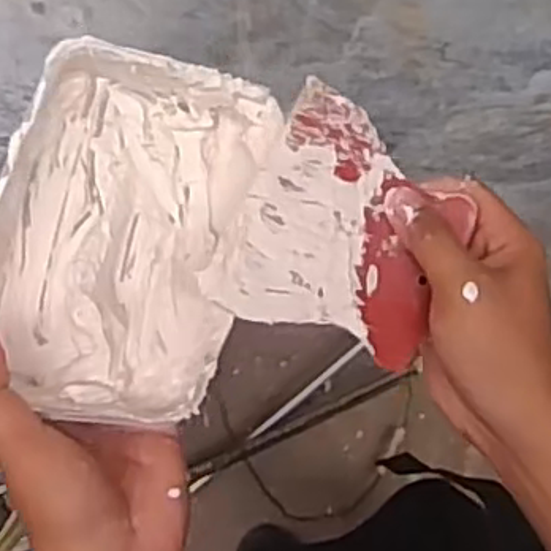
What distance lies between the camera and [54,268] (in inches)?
17.57

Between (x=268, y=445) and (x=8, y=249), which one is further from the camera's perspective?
(x=268, y=445)

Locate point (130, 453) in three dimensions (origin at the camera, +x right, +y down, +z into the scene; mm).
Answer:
(-67, 83, 434)

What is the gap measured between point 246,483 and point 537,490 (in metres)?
1.10

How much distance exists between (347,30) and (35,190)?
9.79 inches

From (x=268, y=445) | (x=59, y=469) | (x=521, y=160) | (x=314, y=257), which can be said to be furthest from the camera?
(x=268, y=445)

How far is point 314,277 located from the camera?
0.44 metres

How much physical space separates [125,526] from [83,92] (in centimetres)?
20.3

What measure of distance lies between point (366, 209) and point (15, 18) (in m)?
0.26

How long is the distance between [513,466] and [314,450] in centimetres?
104.9

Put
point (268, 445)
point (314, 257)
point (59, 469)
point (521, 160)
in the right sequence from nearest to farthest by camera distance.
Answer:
point (59, 469) < point (314, 257) < point (521, 160) < point (268, 445)

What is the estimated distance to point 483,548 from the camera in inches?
19.01

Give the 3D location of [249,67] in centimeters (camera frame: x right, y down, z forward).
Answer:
(-1.7, -13.9, 63.4)

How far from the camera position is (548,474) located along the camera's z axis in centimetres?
42.4

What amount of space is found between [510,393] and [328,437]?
106.0 centimetres

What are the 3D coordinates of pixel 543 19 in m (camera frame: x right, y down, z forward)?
(0.169, -0.161, 0.592)

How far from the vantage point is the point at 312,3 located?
571 mm

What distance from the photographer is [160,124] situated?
46.5cm

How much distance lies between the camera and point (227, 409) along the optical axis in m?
1.52

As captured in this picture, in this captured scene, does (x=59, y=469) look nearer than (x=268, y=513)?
Yes

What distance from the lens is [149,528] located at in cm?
41.4

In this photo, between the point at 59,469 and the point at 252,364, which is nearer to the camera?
the point at 59,469

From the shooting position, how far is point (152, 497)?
420 mm
